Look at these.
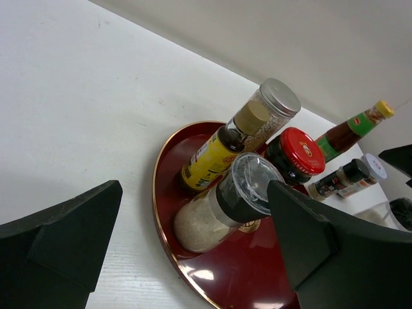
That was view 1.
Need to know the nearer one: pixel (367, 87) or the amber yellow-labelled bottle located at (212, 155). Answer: the amber yellow-labelled bottle located at (212, 155)
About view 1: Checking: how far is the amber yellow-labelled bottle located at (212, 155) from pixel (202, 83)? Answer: 279mm
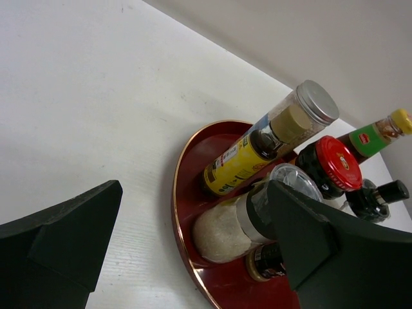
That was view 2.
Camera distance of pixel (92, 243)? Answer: 114mm
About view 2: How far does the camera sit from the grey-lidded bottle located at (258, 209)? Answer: 203mm
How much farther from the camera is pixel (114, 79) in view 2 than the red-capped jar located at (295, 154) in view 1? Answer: 64mm
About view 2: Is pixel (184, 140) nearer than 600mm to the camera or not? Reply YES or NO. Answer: YES
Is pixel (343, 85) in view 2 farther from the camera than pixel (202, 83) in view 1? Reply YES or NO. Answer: YES
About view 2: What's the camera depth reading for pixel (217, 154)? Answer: 372mm
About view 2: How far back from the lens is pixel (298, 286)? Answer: 105mm
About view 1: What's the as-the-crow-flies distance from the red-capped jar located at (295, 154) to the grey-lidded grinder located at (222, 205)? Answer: 108mm
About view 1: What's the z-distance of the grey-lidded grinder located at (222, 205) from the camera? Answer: 231mm
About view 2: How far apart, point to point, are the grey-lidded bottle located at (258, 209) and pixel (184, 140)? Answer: 179mm
